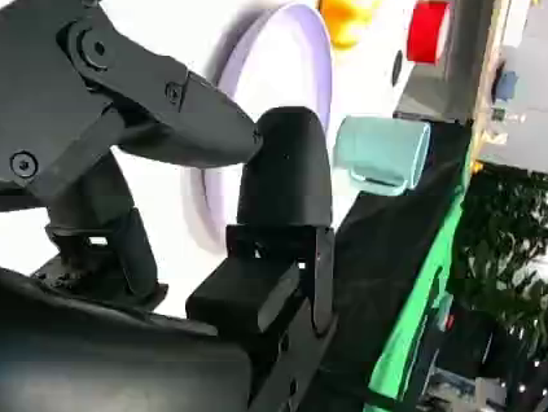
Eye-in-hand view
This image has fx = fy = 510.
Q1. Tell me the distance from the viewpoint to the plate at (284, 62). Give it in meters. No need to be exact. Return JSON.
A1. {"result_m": 0.41}

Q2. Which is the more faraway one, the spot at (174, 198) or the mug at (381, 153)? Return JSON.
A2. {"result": "mug at (381, 153)"}

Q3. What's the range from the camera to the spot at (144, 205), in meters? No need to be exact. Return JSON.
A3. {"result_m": 0.29}

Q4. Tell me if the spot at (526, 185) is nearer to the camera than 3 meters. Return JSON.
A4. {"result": false}

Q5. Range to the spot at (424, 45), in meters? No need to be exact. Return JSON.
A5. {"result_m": 0.82}

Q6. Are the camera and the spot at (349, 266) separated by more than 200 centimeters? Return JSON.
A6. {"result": false}

